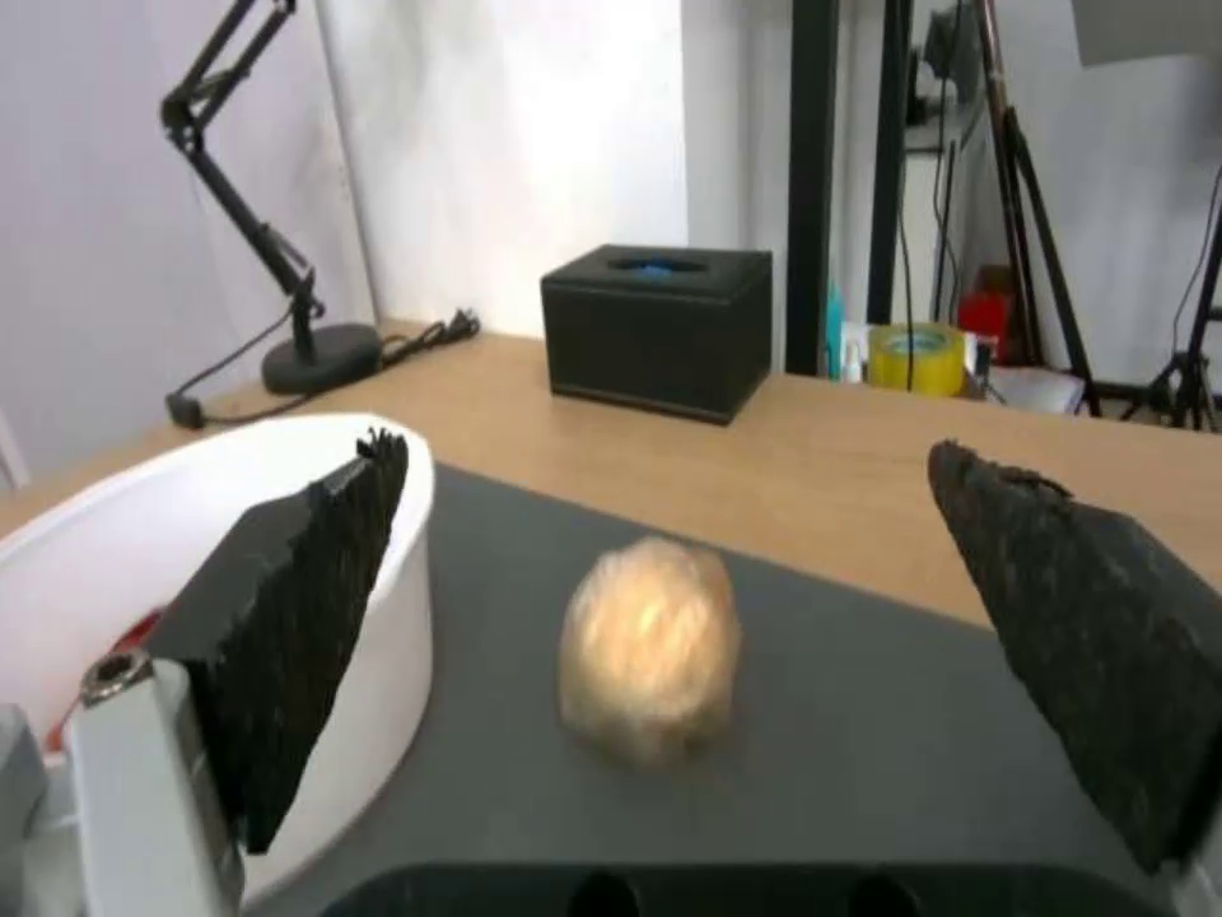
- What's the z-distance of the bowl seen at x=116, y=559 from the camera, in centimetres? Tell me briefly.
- The bowl seen at x=116, y=559 sits 35.1 centimetres from the camera.
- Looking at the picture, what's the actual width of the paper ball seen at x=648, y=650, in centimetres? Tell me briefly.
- To fit around the paper ball seen at x=648, y=650, the fingers should spread 8.6 centimetres.
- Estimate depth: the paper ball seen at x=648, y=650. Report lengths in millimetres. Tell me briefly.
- The paper ball seen at x=648, y=650 appears at a camera distance of 282 millimetres.
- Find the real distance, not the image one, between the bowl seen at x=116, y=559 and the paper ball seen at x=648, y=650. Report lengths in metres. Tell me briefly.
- From the bowl seen at x=116, y=559 to the paper ball seen at x=648, y=650 it is 0.309 metres.
